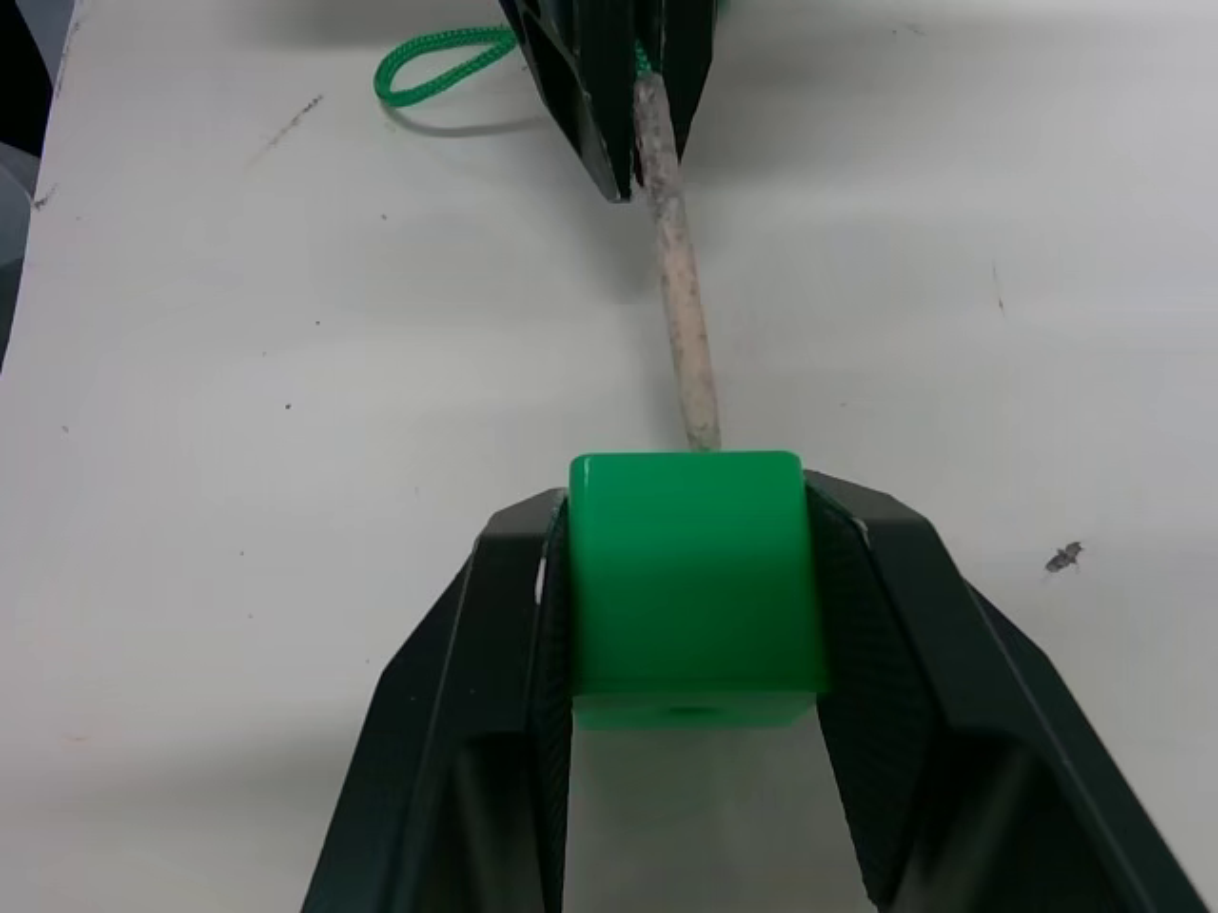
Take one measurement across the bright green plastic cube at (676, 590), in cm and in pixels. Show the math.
True size ≈ 2.5 cm
Opposite edges: (573, 593), (812, 587)
Apparent size = √((812 − 573)² + (593 − 587)²) = 239 px
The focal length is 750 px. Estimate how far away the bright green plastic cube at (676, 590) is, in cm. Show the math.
Distance from the camera = focal length × true size ÷ apparent size = 750 × 2.5 ÷ 239 = 7.8 cm
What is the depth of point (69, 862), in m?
0.093
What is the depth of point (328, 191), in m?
0.133
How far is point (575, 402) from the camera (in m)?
0.120
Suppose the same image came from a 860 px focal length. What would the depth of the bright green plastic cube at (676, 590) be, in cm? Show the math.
Distance from the camera = focal length × true size ÷ apparent size = 860 × 2.5 ÷ 239 = 9.0 cm
